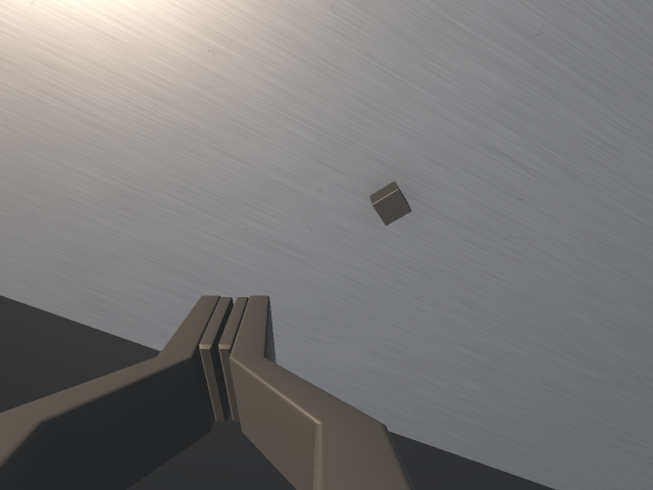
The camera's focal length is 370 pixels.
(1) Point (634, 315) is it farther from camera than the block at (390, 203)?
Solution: Yep.
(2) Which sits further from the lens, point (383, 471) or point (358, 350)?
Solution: Point (358, 350) is the farther one.
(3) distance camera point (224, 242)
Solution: Depth: 11.5 inches.
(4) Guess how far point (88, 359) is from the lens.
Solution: That's 60.1 inches.
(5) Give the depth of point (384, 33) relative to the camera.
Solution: 8.8 inches, roughly.
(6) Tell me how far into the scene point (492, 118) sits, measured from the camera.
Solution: Depth: 9.7 inches.
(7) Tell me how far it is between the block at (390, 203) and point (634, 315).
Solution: 9.8 inches
